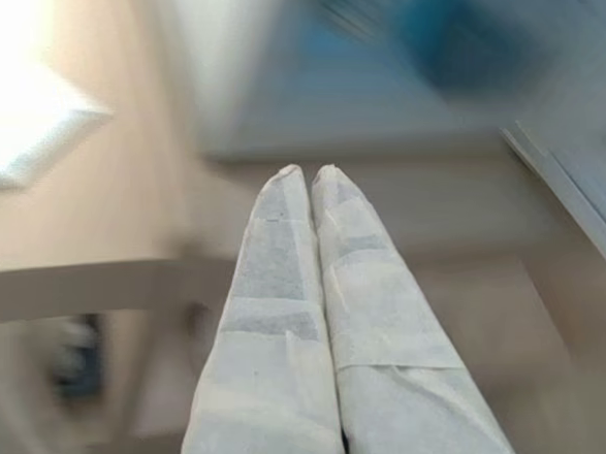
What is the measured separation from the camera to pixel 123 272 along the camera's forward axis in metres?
0.53

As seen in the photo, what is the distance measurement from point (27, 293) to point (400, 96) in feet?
1.27

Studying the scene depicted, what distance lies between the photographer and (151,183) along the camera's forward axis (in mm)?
569

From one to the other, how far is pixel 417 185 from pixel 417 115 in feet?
0.23

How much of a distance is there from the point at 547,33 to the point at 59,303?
525 millimetres

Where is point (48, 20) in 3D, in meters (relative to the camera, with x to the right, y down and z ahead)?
(-0.255, -0.206, 0.649)

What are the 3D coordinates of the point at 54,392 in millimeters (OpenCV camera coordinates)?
(-338, 224, 882)

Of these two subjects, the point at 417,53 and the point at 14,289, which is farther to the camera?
the point at 417,53

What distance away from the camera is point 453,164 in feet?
2.32

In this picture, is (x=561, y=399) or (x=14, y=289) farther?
(x=561, y=399)

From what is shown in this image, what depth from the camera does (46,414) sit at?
0.86 metres

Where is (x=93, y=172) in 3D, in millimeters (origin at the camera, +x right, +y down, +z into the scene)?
(-179, -46, 558)

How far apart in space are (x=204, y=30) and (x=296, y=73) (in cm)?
10.1

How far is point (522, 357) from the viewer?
1253 millimetres

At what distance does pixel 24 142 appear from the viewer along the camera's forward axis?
54.4 cm

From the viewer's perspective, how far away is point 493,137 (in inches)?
27.98

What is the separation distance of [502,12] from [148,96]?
0.33 meters

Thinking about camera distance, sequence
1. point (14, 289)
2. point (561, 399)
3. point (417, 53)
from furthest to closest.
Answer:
point (561, 399)
point (417, 53)
point (14, 289)

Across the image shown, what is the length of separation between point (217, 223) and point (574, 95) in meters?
0.37

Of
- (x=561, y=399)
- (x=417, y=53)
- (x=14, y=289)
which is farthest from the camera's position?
(x=561, y=399)

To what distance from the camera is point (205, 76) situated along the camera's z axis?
1.895ft

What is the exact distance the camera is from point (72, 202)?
53.4cm
